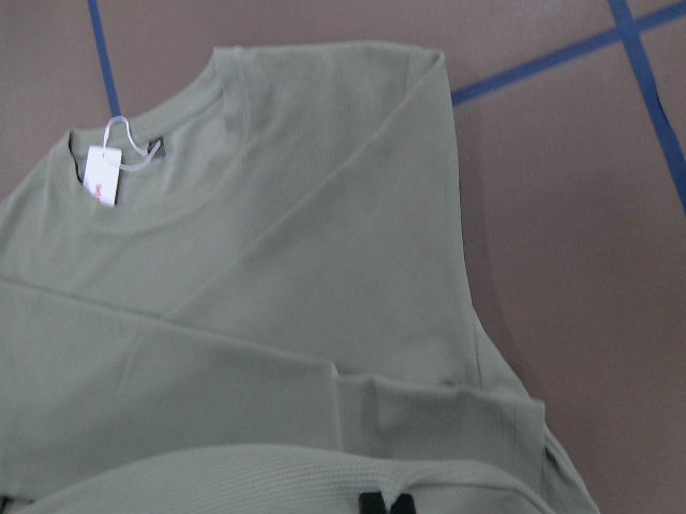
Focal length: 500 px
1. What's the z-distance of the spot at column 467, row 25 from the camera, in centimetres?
Close to 34.9 centimetres.
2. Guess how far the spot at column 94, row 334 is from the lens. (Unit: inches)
It's 17.0 inches away.
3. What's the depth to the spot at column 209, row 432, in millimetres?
The spot at column 209, row 432 sits about 394 millimetres away.
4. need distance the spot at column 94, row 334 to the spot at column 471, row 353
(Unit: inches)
~12.6 inches
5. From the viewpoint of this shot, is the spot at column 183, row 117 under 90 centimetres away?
Yep
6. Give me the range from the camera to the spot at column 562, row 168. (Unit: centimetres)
Looks like 32.4 centimetres.
